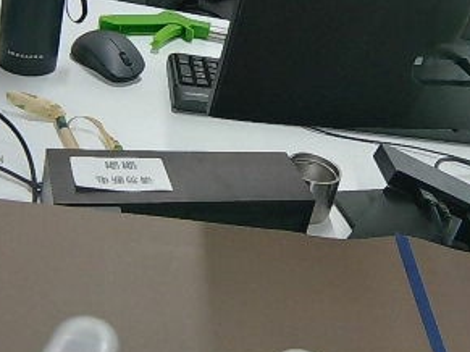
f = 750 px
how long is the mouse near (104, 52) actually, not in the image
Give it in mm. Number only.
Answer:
93
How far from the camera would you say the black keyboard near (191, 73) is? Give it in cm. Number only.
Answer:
95.5
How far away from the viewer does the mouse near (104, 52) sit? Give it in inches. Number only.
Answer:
36.8
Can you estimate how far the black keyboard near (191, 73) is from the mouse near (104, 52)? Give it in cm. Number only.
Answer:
11.2
